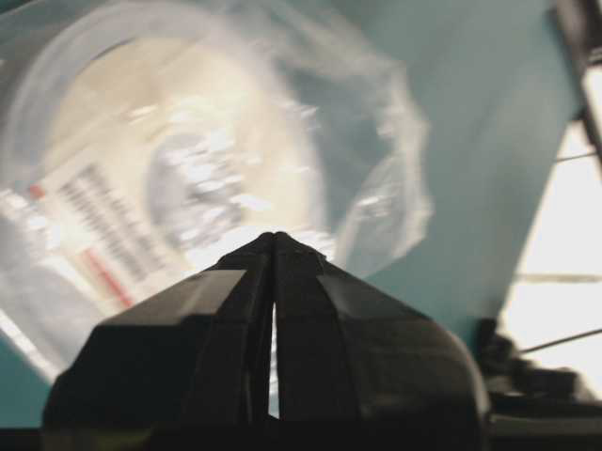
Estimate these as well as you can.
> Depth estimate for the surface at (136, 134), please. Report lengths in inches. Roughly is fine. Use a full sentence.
Seen from the camera, the surface at (136, 134) lies at a depth of 10 in.
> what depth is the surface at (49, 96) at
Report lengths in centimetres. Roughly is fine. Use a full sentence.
The distance between the lens and the surface at (49, 96) is 23 cm.
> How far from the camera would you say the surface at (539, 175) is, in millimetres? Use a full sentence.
The surface at (539, 175) is at a depth of 621 mm.
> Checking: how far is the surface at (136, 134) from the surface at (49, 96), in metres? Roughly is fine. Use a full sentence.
The actual distance between the surface at (136, 134) and the surface at (49, 96) is close to 0.04 m.
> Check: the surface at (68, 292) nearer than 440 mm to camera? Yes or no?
Yes.
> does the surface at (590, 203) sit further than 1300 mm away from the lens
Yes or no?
No.
